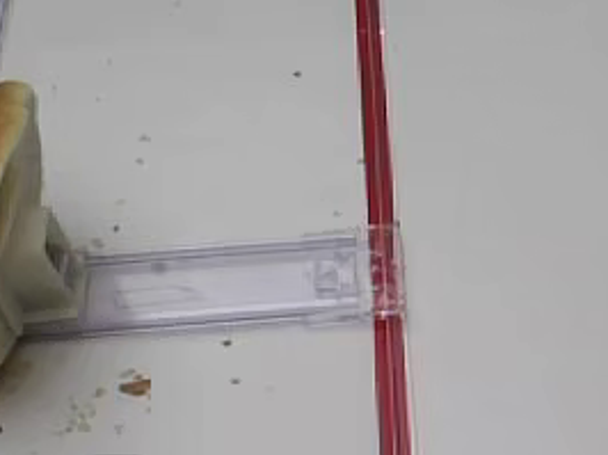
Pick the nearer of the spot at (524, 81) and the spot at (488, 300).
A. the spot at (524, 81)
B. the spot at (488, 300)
B
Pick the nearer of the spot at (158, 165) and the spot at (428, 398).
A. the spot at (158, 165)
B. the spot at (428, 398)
B
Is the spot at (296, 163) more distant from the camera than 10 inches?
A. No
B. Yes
B
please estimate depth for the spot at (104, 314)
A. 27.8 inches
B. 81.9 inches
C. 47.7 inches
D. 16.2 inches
D
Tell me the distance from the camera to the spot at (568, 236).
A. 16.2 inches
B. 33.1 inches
A
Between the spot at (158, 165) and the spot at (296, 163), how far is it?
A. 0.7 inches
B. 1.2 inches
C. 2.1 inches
C
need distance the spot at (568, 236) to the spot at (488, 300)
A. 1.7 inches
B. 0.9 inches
A
